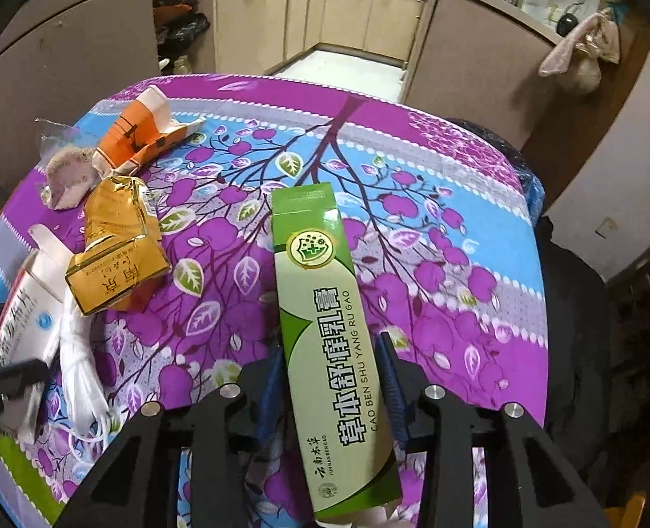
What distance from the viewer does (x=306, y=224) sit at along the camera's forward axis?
0.474 feet

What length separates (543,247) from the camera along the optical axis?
712 mm

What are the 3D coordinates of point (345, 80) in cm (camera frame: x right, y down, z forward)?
(12.5, -122.7, 151.7)

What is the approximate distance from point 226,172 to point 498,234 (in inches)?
8.85

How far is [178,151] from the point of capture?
20.6 cm

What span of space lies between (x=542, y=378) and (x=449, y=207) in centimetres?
15.0

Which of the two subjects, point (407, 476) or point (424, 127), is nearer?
point (407, 476)

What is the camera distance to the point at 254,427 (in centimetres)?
6.6

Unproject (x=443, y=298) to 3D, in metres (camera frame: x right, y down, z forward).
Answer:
(0.074, 0.021, 0.157)

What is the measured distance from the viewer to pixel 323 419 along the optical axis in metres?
0.089

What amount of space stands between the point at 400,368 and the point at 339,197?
0.428ft

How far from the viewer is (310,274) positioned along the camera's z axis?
12.8 centimetres

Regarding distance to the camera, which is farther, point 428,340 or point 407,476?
point 428,340

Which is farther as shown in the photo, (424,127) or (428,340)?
(424,127)

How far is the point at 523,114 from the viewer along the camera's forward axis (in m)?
0.681

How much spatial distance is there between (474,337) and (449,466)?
117 mm

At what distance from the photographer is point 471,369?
0.135 meters

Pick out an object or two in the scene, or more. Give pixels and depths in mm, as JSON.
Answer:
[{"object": "long green cardboard box", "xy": [329, 322], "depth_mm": 116}]
